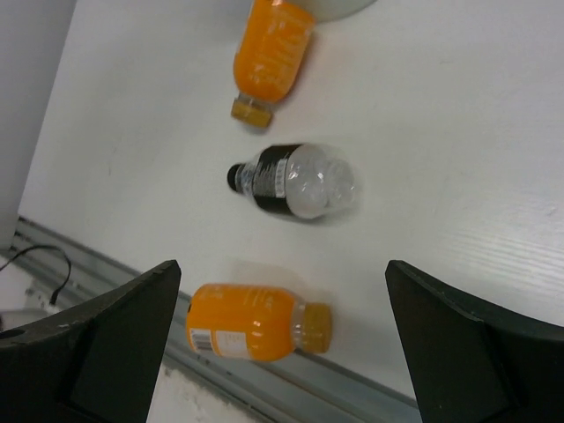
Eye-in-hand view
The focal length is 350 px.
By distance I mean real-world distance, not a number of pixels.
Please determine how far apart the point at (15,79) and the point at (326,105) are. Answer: 0.624 meters
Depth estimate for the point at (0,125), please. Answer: 0.616 meters
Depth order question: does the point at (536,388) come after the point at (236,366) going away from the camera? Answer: No
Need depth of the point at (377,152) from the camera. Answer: 0.306 meters
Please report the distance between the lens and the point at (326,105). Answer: 0.340 meters
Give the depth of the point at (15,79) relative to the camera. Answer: 0.628 meters
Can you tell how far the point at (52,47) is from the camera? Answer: 0.671 meters
